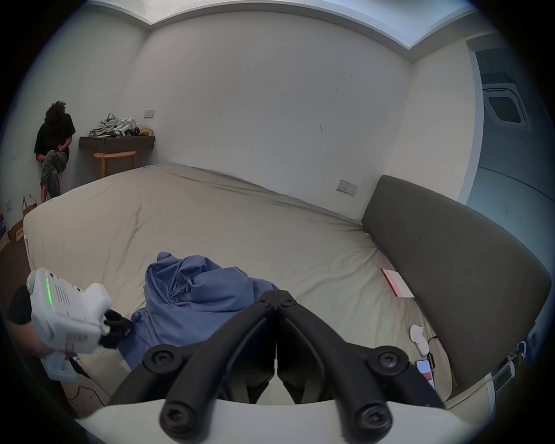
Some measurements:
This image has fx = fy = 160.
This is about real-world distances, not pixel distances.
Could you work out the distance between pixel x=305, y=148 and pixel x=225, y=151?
The direct distance between pixel x=305, y=148 and pixel x=225, y=151 works out to 692 mm.
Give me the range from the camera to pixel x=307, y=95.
Pixel x=307, y=95 appears at a camera distance of 1067 mm.
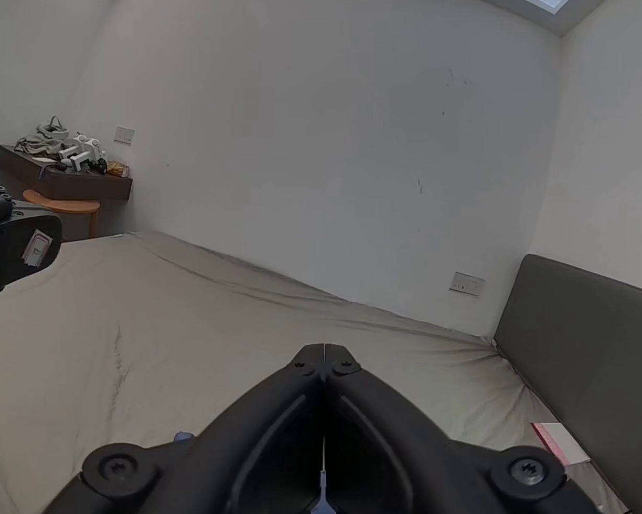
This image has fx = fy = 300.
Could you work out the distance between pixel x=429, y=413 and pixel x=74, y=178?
The direct distance between pixel x=429, y=413 and pixel x=74, y=178 works out to 1802 mm.
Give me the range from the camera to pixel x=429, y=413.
Pixel x=429, y=413 appears at a camera distance of 728 mm.
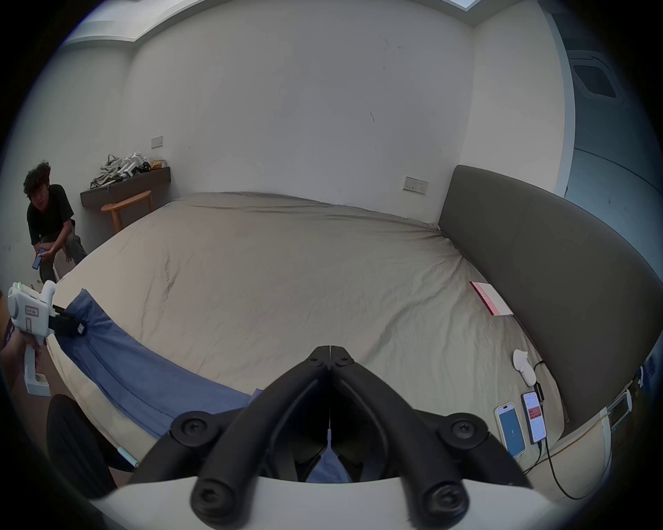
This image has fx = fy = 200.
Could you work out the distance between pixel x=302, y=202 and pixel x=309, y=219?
The direct distance between pixel x=302, y=202 and pixel x=309, y=219 works out to 286 mm.
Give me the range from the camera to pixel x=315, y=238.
Pixel x=315, y=238 appears at a camera distance of 845 mm.
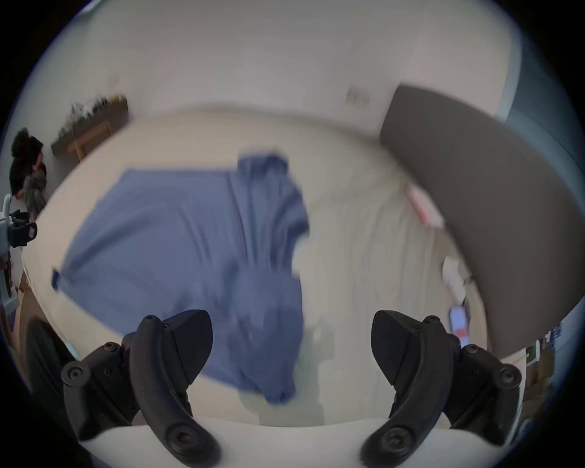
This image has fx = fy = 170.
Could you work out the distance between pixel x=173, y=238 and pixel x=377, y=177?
The direct distance between pixel x=173, y=238 and pixel x=377, y=177 works out to 758 mm.
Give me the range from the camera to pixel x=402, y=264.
Pixel x=402, y=264 appears at a camera distance of 386 mm.
